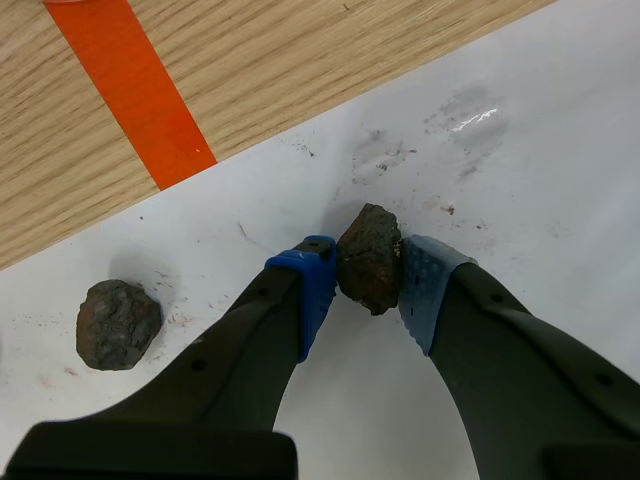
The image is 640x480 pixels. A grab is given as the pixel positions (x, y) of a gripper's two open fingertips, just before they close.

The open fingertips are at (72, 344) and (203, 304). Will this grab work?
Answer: Yes

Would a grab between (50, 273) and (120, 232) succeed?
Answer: No

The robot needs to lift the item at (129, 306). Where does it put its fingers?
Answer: [[96, 207], [150, 402]]

